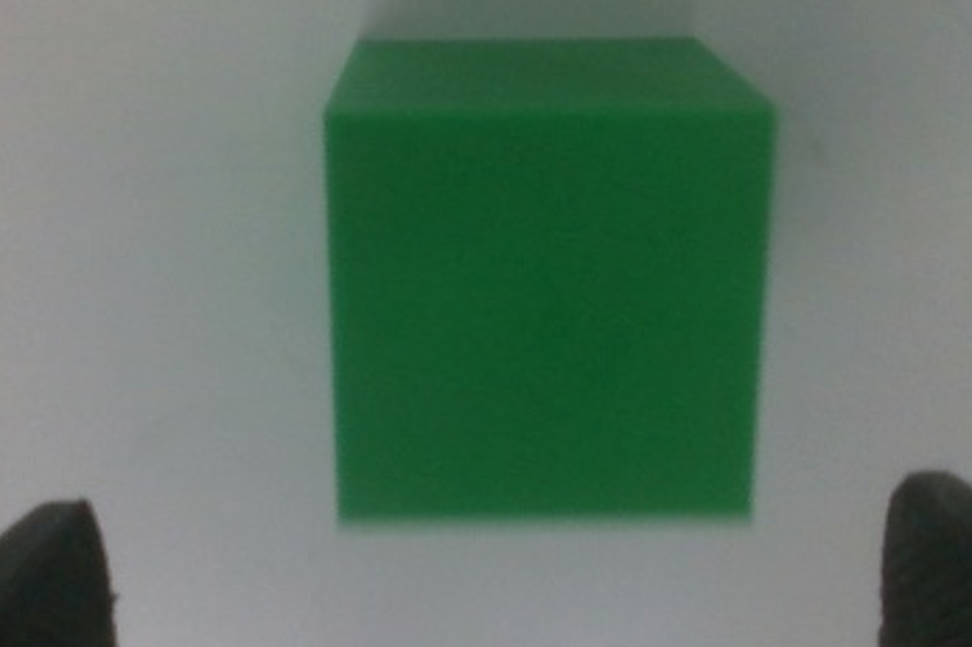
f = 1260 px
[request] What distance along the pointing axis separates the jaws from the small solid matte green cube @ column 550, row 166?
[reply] 2.5 centimeters
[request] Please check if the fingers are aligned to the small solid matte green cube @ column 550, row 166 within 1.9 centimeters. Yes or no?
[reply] No
